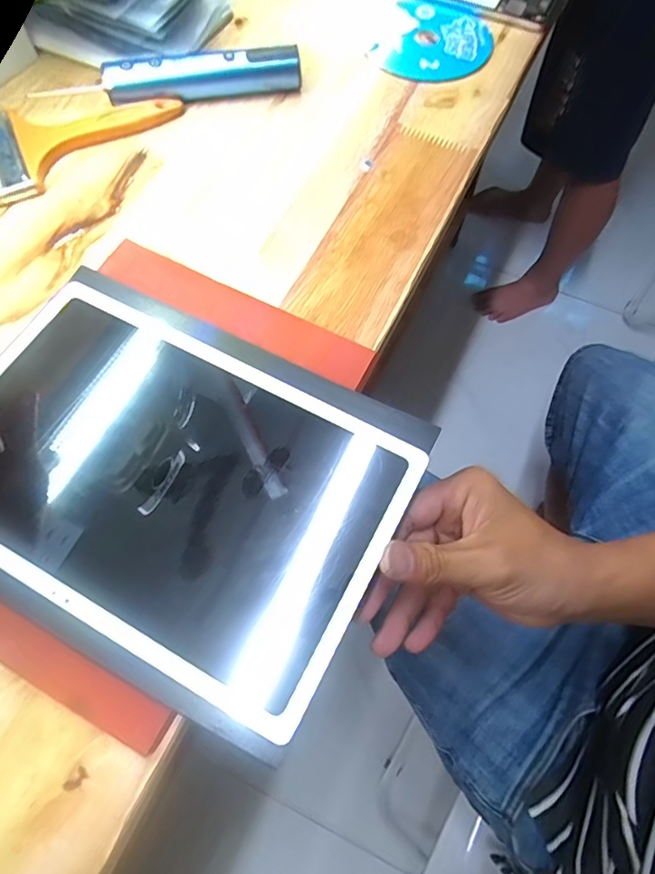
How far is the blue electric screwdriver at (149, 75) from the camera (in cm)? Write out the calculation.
Edges: (32, 92), (300, 70)
Real size across the line of sight ~ 21.3 cm
Apparent size = sqrt((300 - 32)**2 + (92 - 70)**2) = 269 px
Focal length ~ 510 px
Depth = focal length * real size / apparent size = 510 * 21.3 / 269 = 40.4 cm
